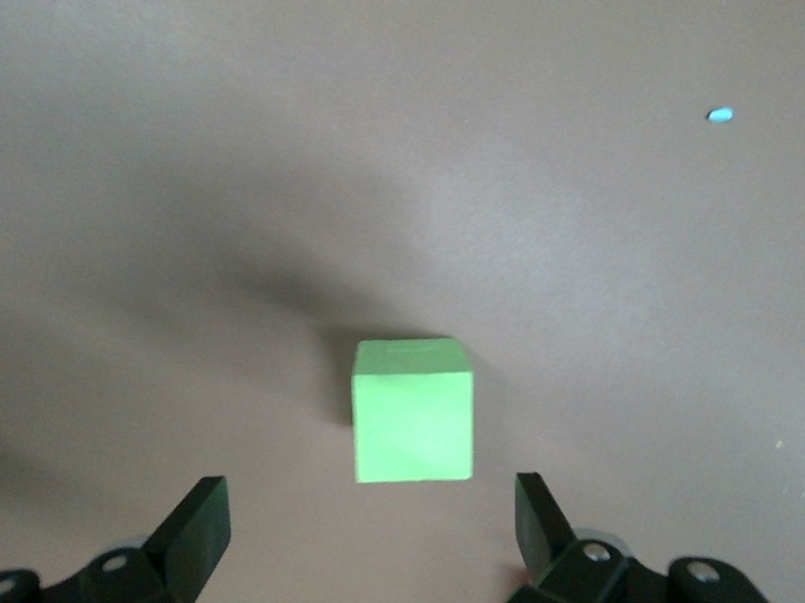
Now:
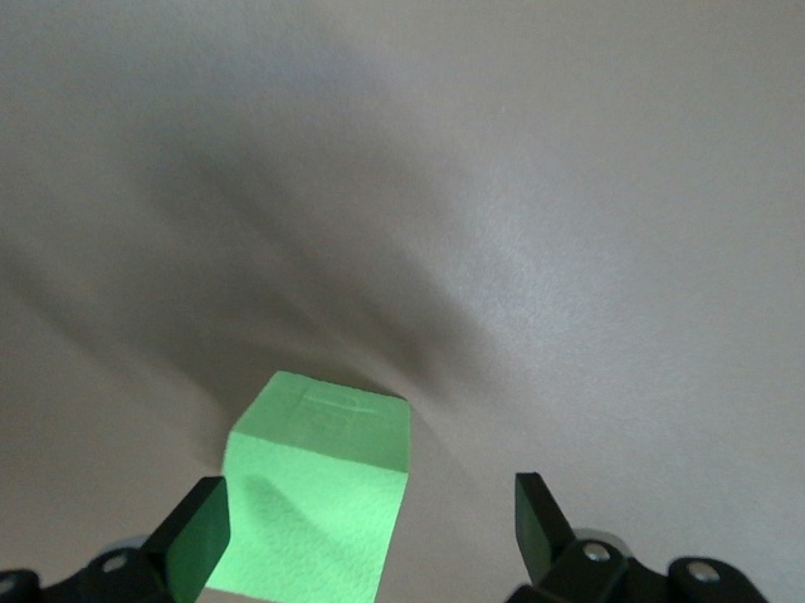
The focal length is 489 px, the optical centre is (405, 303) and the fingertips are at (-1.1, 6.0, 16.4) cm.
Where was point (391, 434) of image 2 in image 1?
[451, 356]
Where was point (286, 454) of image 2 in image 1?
[391, 380]
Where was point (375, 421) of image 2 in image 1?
[438, 352]
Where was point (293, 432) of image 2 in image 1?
[391, 367]
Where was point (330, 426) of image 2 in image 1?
[411, 360]
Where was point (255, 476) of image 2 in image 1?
[379, 396]
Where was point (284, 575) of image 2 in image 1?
[408, 462]
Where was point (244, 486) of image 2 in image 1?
[373, 405]
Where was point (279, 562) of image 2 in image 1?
[403, 453]
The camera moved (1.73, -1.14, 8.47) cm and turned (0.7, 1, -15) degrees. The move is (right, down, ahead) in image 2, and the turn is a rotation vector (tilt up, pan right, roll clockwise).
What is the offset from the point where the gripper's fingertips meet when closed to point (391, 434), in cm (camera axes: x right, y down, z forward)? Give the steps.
In image 1: (451, 356)
Lens distortion: small
Without the rotation = (451, 356) rotated by (-0.7, -1, 15) degrees = (427, 371)
Parallax in y = 371 - 434 = -63 px
Pixels from centre = 371 - 303 = 68 px
Depth = (focal length * move down - pixels from centre * move ahead) / parallax = (489 * (-1.14) - 68 * 8.47) / (-63) = (-557.46 - 575.96) / (-63) = -1133.42 / (-63) = 18.0 cm
Right of the camera = (x - centre x) * depth / focal length = (391 - 405) * 18.0 / 489 = -0.5 cm
Down from the camera = (y - centre y) * depth / focal length = (434 - 303) * 18.0 / 489 = 4.8 cm
From the fingertips = (right, down, depth) - fingertips = (-0.5, 4.8, 18.0) - (-1.1, 6.0, 16.4) = (0.6, -1.2, 1.6) cm
Is that point where the fingertips would close? no
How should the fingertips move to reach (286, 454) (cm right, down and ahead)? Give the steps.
In image 1: (391, 380)
Lens distortion: small
Without the rotation = (391, 380) rotated by (-0.7, -1, 15) degrees = (362, 379)
Parallax in x = 362 - 286 = 76 px
Pixels from centre = 362 - 405 = -43 px
Depth = (focal length * move right - pixels from centre * move ahead) / parallax = (489 * 1.73 - (-43) * 8.47) / 76 = (845.97 - (-364.21)) / 76 = 1210.18 / 76 = 15.9 cm
Right of the camera = (x - centre x) * depth / focal length = (286 - 405) * 15.9 / 489 = -3.9 cm
Down from the camera = (y - centre y) * depth / focal length = (454 - 303) * 15.9 / 489 = 4.9 cm
From the fingertips = (right, down, depth) - fingertips = (-3.9, 4.9, 15.9) - (-1.1, 6.0, 16.4) = (-2.8, -1.1, -0.5) cm
Is that point where the fingertips would close? maybe
